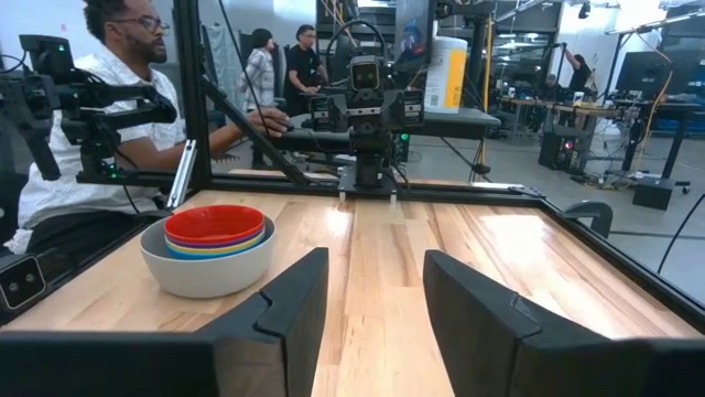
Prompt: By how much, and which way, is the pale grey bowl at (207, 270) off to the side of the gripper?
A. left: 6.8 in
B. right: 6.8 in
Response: A. left: 6.8 in

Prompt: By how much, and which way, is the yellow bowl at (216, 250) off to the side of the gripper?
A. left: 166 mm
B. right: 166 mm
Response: A. left: 166 mm

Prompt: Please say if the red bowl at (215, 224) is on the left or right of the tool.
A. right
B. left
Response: B. left

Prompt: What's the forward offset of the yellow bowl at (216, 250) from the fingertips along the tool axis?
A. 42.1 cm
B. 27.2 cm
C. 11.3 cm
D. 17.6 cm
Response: B. 27.2 cm

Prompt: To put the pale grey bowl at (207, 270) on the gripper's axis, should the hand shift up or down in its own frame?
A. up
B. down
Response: B. down

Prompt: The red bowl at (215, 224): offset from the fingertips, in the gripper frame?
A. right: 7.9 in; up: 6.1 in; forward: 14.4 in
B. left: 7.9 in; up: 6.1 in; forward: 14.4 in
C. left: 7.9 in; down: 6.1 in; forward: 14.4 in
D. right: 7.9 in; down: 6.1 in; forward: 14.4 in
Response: C. left: 7.9 in; down: 6.1 in; forward: 14.4 in

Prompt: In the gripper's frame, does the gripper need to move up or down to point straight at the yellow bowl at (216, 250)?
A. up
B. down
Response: B. down

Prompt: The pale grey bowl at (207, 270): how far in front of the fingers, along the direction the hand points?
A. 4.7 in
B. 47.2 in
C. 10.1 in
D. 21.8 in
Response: C. 10.1 in

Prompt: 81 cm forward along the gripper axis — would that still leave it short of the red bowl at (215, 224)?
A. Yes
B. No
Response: B. No

